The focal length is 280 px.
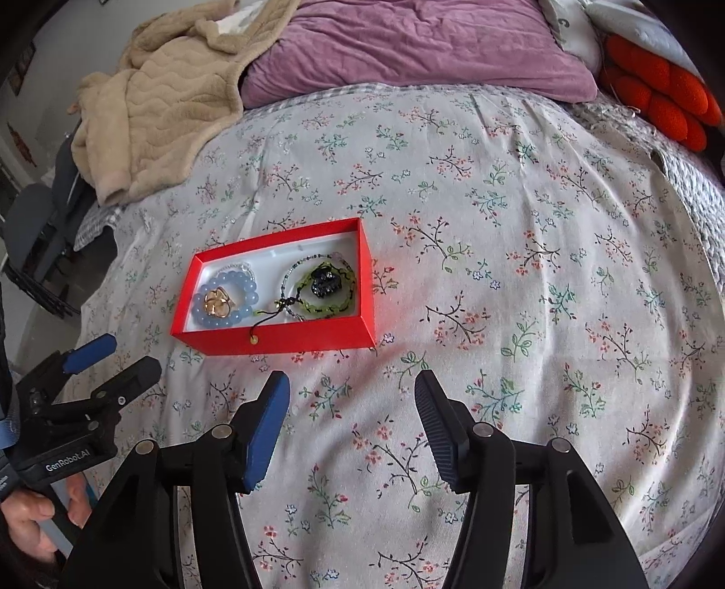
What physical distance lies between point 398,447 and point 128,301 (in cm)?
45.9

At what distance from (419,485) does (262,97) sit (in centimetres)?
74.5

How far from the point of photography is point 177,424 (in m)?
0.23

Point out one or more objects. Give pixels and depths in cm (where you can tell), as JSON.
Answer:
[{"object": "beige quilted blanket", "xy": [159, 104], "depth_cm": 47.1}, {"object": "orange cushion", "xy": [657, 91]}, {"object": "mauve pillow", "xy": [408, 45]}, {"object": "bedspread", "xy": [499, 227], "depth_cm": 24.1}]

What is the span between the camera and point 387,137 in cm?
31.6

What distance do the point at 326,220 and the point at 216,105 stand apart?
502mm

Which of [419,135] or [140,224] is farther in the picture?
[140,224]

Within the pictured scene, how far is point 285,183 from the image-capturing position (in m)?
0.34

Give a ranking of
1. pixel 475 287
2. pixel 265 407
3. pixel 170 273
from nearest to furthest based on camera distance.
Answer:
pixel 265 407
pixel 475 287
pixel 170 273

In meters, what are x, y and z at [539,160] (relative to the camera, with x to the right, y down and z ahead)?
(0.222, -0.175, 0.247)

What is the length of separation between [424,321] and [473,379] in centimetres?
6.3

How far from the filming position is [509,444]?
0.06 meters

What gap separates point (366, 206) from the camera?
29.3 centimetres

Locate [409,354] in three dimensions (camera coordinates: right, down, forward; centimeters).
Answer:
(4.2, 3.7, 21.1)

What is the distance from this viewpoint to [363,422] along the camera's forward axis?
0.19m

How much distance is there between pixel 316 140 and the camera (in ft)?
1.11

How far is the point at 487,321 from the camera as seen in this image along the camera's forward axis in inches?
8.09

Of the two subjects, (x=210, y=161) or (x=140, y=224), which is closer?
(x=210, y=161)
